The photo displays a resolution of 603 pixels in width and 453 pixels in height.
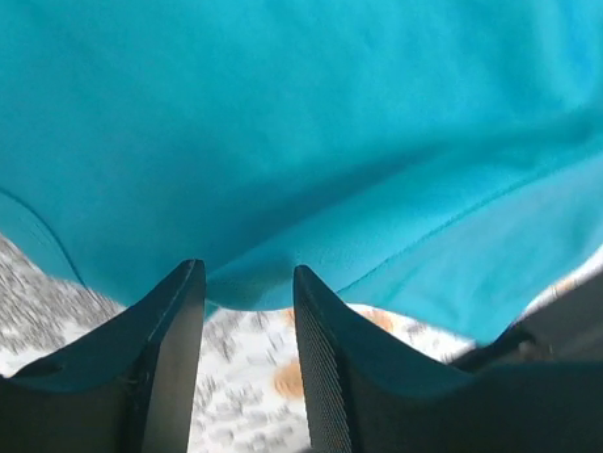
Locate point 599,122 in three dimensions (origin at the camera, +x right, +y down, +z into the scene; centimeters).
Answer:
(10.7, -3.8, 19.5)

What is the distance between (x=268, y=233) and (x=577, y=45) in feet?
0.400

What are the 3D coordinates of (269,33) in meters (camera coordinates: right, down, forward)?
(-0.010, -0.057, 0.150)

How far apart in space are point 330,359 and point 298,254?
0.101m

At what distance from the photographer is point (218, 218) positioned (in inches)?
7.38

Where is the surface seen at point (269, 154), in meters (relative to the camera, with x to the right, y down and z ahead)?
(-0.011, -0.025, 0.177)

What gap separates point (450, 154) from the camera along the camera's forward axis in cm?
19.1

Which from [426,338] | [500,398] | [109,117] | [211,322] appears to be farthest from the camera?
[426,338]

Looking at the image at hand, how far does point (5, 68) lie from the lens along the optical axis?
138 mm

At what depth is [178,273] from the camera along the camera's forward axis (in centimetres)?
12.9

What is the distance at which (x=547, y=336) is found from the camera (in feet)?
0.979

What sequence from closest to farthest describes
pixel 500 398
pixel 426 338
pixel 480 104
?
pixel 500 398
pixel 480 104
pixel 426 338

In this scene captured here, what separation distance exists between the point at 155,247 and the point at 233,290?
0.115 ft

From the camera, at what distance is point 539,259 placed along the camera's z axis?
24.1 cm

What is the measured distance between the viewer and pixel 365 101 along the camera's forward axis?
173mm

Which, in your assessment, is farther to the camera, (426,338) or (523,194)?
(426,338)

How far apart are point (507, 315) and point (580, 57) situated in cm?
13.1

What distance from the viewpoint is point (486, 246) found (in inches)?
8.70

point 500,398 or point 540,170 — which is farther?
point 540,170

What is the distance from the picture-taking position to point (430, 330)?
268 millimetres

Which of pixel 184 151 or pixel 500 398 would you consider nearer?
pixel 500 398

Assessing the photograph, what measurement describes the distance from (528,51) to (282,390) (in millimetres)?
197

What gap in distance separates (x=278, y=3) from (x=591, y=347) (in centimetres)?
27.8
